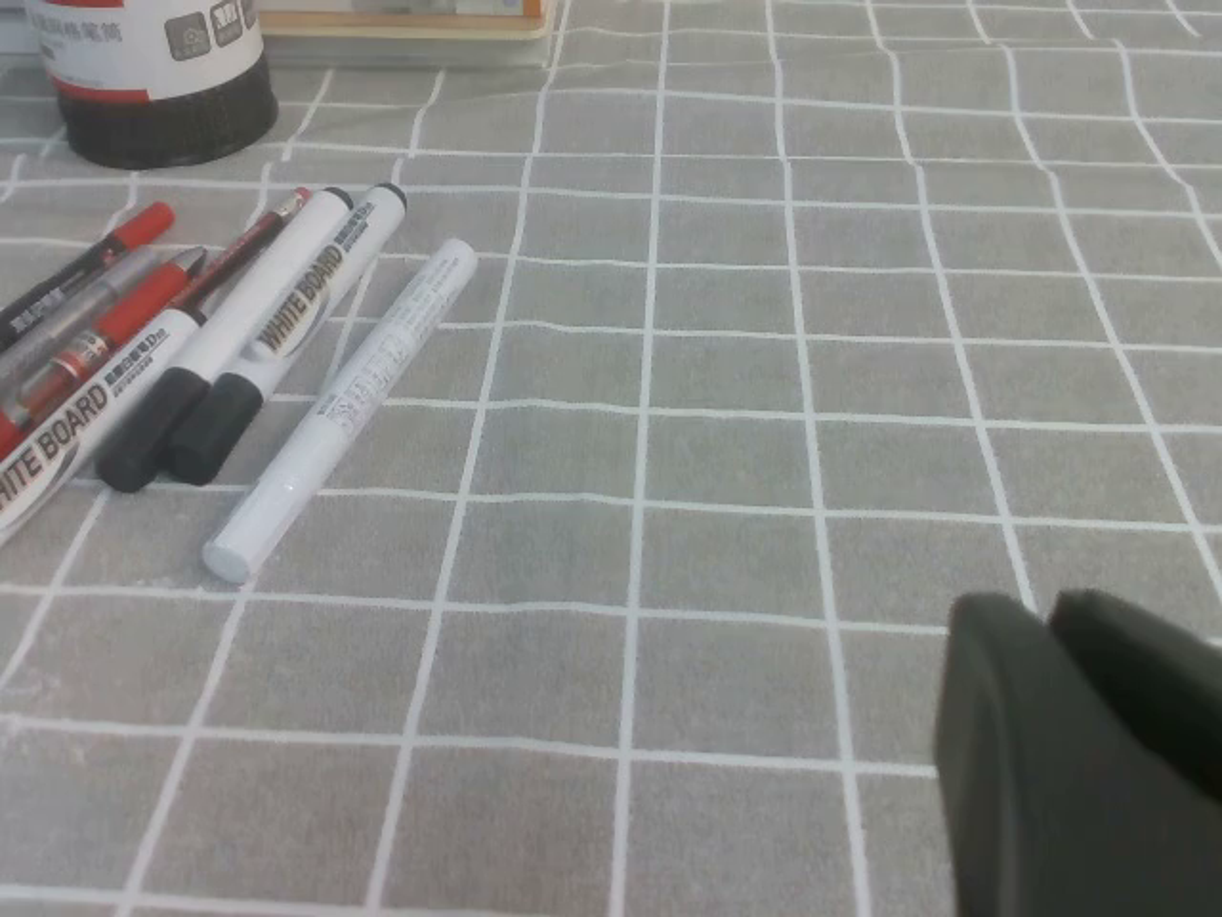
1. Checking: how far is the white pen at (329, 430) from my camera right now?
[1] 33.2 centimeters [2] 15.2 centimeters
[1]
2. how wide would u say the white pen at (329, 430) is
1.5 centimeters
